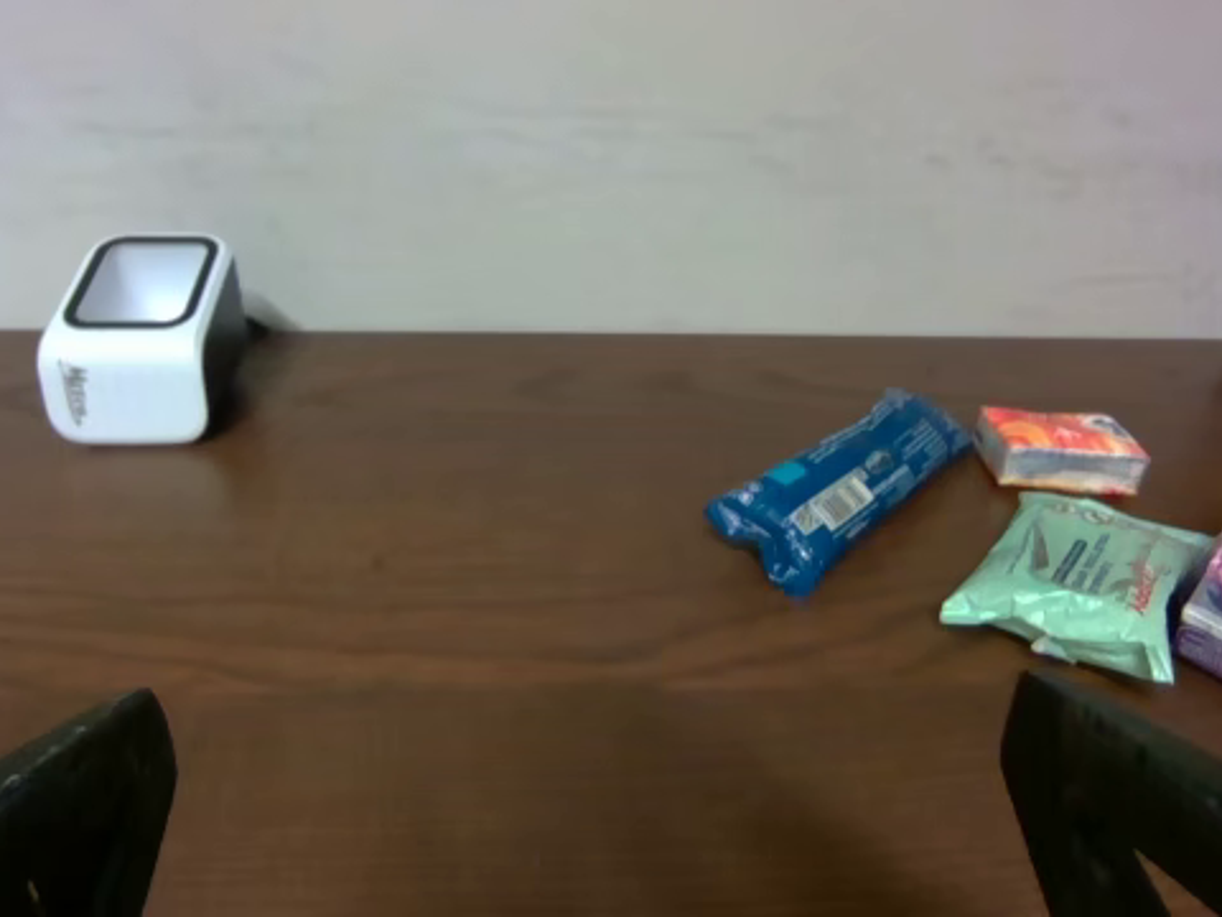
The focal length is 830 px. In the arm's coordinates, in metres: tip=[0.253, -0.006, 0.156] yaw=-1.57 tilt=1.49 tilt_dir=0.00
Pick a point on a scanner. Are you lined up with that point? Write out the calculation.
Scanner: pixel (138, 337)
Going straight down, the gripper lands: below the image
Gap right in the image ≈ -0.229 m
Gap up in the image ≈ 0.336 m
Image right, in the arm's axes = (cos(yaw), sin(yaw)) = (cos(-1.57), sin(-1.57)) = (0.001, -1.000)
Image up, in the arm's axes = (-sin(yaw), cos(yaw)) = (1.000, 0.001)
Move = gap right × image right + gap up × image up = -0.229 × (0.001, -1.000) + 0.336 × (1.000, 0.001) = (0.336, 0.229) m
Target = tip + move = (0.253, -0.006) + (0.336, 0.229) = (0.589, 0.223) m
Distance to move = √(0.336² + 0.229²) = 0.407 m
Lined up (within 0.02 m)? 0.407 ≥ 0.02, so no
